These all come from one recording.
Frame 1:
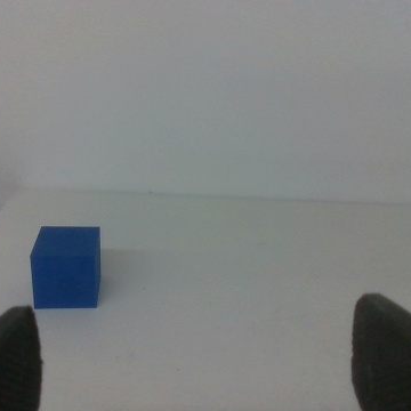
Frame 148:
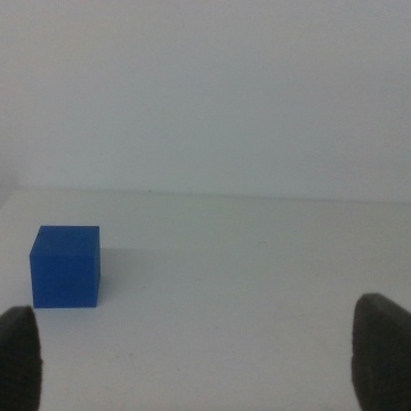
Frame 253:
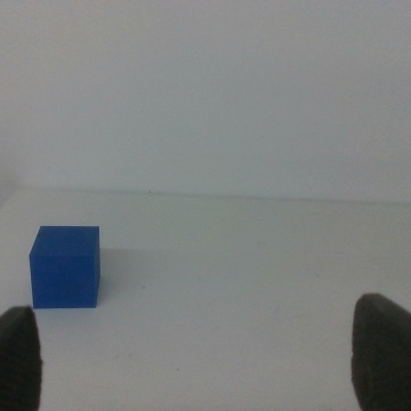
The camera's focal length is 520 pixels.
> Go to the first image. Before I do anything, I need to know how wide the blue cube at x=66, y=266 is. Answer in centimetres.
Looks like 5.5 centimeters.
